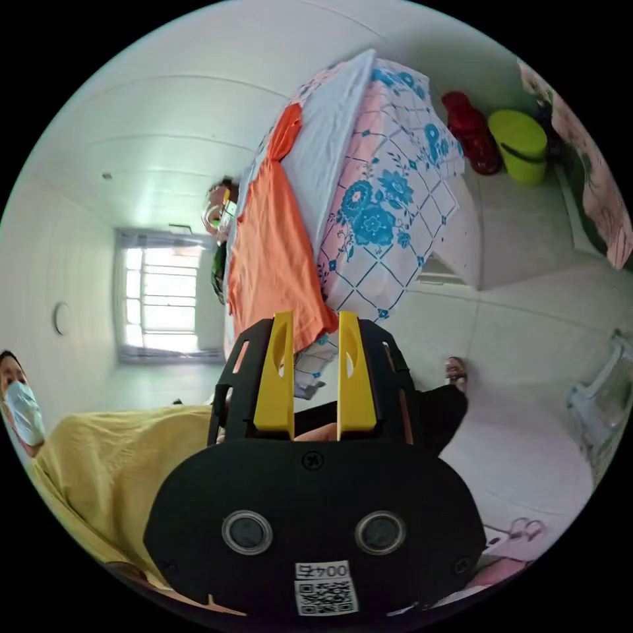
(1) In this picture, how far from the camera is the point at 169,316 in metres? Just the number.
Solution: 2.74
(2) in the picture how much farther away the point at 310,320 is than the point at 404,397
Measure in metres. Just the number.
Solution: 0.13
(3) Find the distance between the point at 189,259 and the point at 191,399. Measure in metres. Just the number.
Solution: 2.39
